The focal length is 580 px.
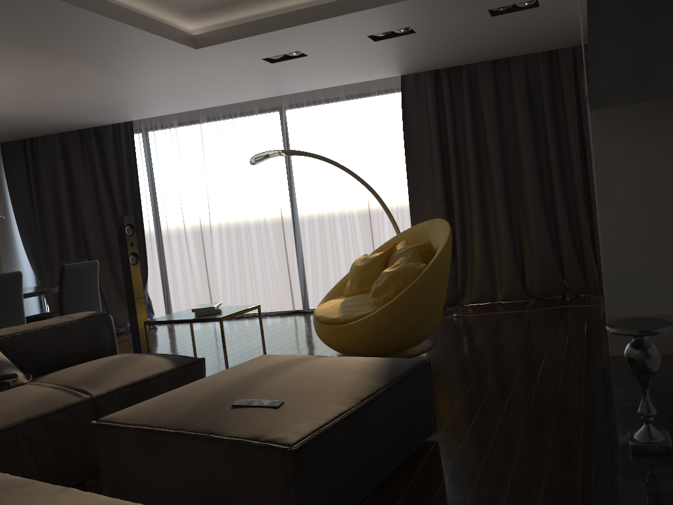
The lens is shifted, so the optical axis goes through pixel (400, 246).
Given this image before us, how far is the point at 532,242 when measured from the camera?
237 inches

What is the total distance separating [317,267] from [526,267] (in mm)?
2442

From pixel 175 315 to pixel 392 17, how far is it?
260 cm

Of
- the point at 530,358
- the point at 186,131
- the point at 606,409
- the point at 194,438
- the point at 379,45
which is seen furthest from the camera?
the point at 186,131

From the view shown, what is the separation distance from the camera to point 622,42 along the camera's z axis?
1.47 m

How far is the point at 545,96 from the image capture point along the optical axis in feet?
19.0

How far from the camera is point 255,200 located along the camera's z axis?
7012mm

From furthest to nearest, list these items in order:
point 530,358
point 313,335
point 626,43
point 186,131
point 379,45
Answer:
point 186,131
point 313,335
point 379,45
point 530,358
point 626,43

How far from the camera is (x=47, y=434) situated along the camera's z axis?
8.21 feet

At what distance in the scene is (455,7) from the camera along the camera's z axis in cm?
414

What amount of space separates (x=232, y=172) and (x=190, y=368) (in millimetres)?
4243

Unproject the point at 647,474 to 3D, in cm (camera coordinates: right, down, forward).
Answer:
(84, 78, 197)

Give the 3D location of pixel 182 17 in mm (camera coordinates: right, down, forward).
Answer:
(-1604, -1690, 4264)

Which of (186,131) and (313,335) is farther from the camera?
(186,131)

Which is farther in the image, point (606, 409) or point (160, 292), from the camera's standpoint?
point (160, 292)

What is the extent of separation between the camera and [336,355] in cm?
467

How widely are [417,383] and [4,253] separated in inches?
281

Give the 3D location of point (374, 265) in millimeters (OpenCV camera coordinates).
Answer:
(-212, 153, 4751)

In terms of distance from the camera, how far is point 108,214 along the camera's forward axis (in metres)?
7.27

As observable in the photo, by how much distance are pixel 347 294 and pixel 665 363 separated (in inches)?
99.2

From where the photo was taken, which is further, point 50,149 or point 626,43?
point 50,149

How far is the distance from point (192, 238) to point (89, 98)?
220cm

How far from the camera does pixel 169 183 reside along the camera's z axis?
7304mm
